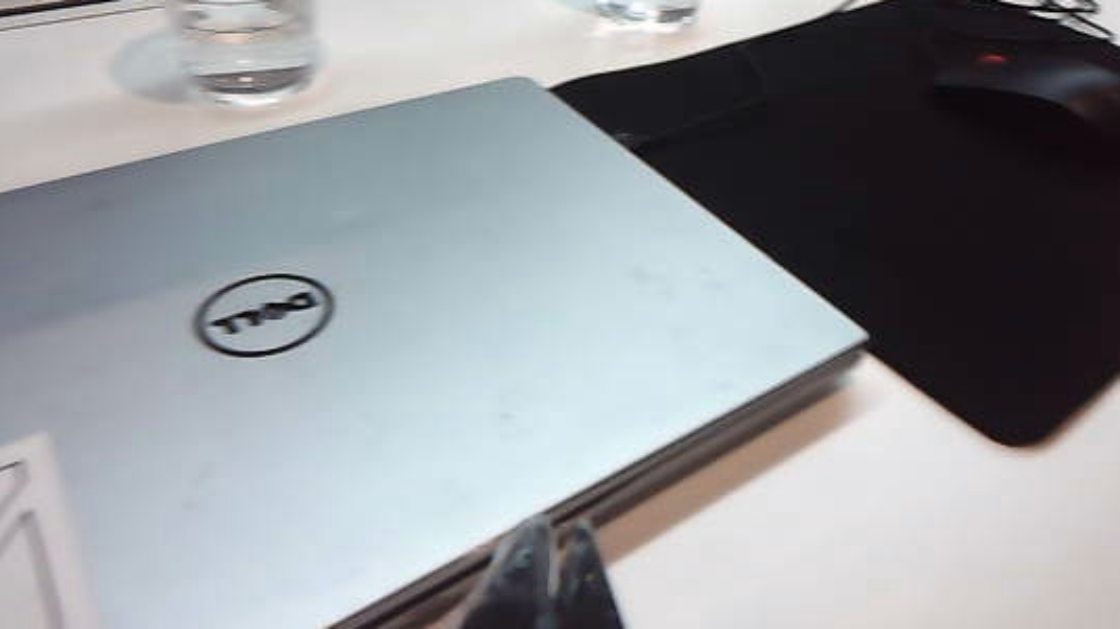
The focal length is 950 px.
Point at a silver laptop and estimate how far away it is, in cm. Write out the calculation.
Position in the image: (314, 354)
Edge pixels: (57, 457), (802, 285)
Apparent span = √((802 − 57)² + (457 − 285)²) = 765 px
Actual span ≈ 23.0 cm
Depth = focal length × actual span / apparent span = 950 × 23.0 / 765 = 28.6 cm
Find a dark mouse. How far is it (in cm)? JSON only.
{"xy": [1072, 103], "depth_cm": 47.3}
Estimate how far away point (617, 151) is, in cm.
40.8
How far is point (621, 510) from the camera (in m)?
0.27
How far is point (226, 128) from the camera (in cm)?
44.2
